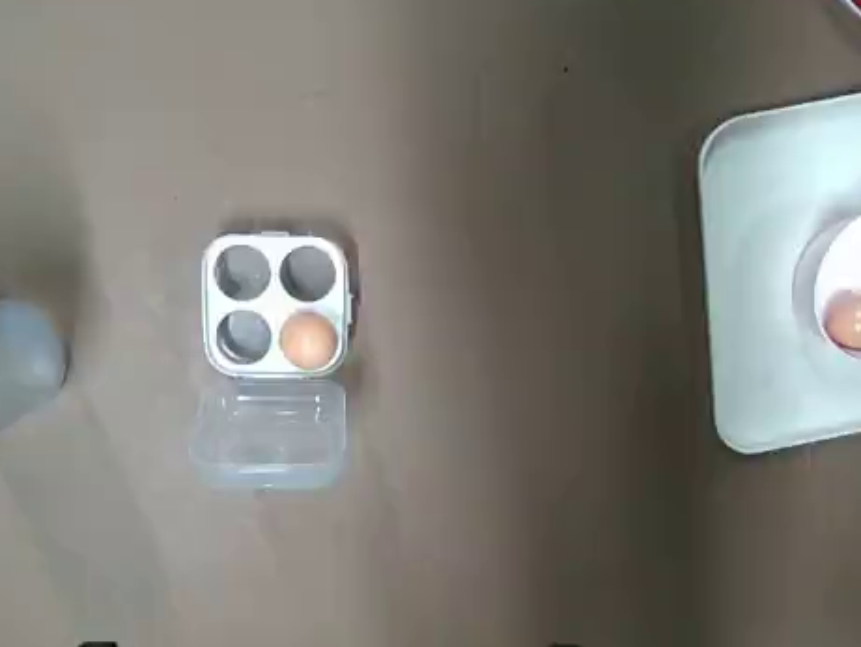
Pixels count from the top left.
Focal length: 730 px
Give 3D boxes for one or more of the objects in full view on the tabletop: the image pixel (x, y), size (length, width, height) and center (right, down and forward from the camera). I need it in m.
white egg carton: [251, 283]; [0.105, 0.104, 0.032]; [-0.113, -0.013, 0.539] m

